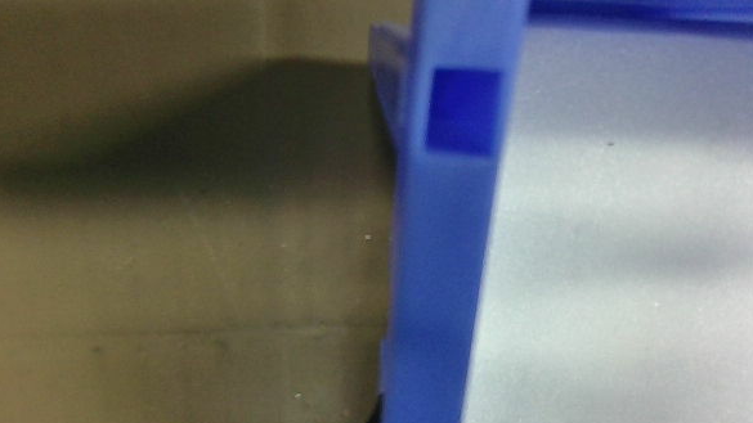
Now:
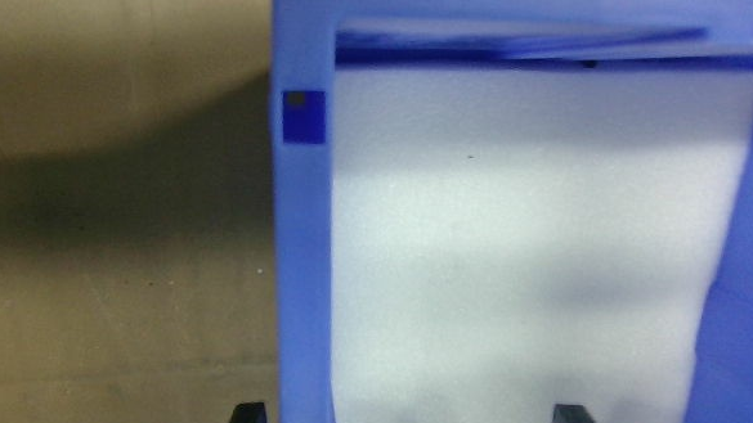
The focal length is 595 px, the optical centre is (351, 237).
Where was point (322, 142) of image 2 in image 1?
moved
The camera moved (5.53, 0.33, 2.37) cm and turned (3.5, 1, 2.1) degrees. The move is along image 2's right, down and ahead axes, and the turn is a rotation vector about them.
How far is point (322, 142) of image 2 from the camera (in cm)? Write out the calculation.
Match in image 1: it moved, so can't triangulate
Depth: about 11.7 cm
